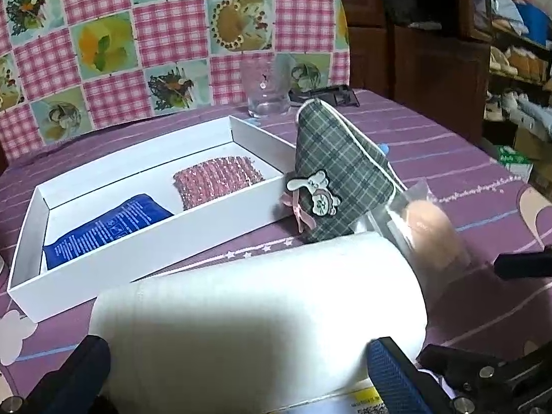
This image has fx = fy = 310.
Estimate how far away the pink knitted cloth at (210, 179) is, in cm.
30.2
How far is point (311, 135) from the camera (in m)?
0.18
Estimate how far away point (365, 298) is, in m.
0.11
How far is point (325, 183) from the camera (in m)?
0.19
